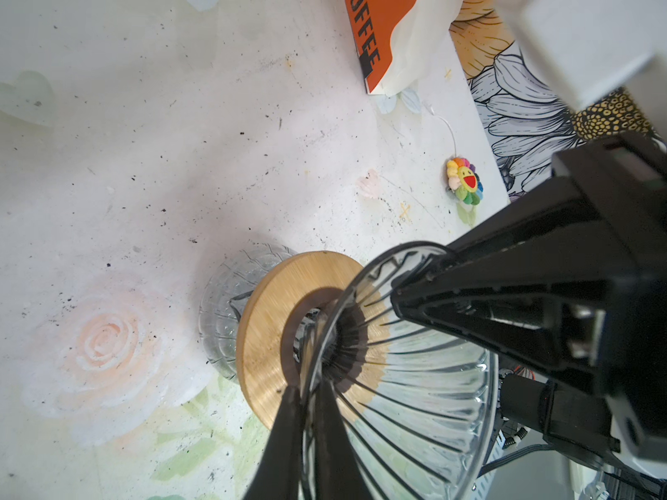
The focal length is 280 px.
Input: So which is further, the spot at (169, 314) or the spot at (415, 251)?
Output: the spot at (169, 314)
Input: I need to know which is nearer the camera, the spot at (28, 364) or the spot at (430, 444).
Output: the spot at (430, 444)
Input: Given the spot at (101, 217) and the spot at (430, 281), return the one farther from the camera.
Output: the spot at (101, 217)
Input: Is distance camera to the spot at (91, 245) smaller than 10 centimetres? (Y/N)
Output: N
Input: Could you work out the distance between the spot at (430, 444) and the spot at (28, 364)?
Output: 23.8 centimetres
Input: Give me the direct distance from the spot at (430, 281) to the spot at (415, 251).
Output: 1.4 centimetres
